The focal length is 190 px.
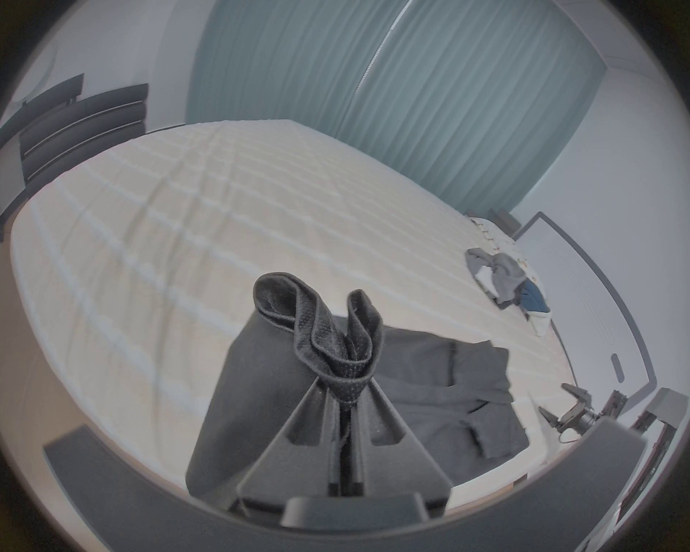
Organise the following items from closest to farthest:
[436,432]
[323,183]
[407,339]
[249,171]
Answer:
[436,432] < [407,339] < [249,171] < [323,183]

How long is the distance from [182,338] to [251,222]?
0.192 m

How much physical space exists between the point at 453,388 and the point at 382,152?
1.582 metres

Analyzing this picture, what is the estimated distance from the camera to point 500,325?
16.11 inches

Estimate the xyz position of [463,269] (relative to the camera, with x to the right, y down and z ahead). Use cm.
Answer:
(36.3, -1.9, 51.7)

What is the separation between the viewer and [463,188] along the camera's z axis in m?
1.360

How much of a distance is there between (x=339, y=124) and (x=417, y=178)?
0.760 m

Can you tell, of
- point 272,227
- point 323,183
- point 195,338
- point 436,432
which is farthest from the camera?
point 323,183

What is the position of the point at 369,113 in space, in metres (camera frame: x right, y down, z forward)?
(0.182, -1.212, 1.124)

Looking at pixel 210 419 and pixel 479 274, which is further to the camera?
pixel 479 274

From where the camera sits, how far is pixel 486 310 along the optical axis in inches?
16.68

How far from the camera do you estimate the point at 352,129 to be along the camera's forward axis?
48.34 inches

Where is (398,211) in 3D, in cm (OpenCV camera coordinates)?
(16.8, -20.2, 56.5)

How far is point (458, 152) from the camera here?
117.9cm

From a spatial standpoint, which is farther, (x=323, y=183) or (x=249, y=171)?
(x=323, y=183)

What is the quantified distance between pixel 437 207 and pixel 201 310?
110.7cm

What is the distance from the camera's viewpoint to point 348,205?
437 millimetres

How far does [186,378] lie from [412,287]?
13.42 inches

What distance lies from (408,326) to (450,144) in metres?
1.583

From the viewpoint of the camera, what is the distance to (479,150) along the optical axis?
1121 millimetres

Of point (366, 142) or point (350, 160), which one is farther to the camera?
point (366, 142)

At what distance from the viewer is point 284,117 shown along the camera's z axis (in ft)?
3.970

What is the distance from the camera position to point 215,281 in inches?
7.21
